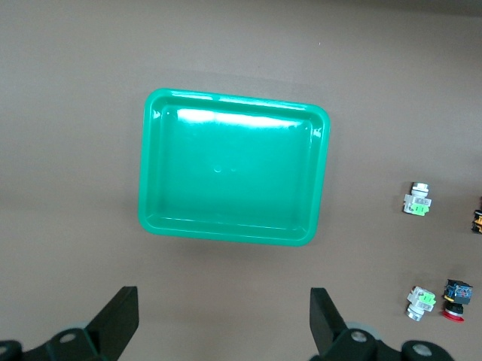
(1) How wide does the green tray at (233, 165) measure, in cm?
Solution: 33.1 centimeters
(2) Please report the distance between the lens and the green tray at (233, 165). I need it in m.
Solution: 0.556 meters
